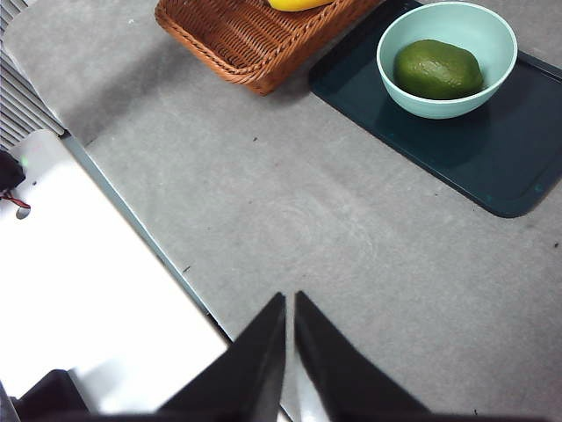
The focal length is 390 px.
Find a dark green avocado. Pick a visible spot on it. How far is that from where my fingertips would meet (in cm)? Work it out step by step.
Where the fingertips would meet: pixel (291, 305), depth ~ 12.3 cm
Dark green avocado: pixel (436, 69), depth ~ 36.0 cm
Ahead = object depth - fingertip depth = 36.0 - 12.3 = 23.7 cm
Right of the fingertips ~ 13.4 cm
Down from the fingertips ~ -15.6 cm
Total distance = sqrt(ahead**2 + right**2 + down**2) = sqrt(23.7**2 + 13.4**2 + (-15.6)**2) = 31.4 cm
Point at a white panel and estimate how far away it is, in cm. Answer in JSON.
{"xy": [97, 307], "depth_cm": 39.3}
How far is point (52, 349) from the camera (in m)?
0.385
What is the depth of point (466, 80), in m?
0.355
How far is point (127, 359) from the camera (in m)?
0.365
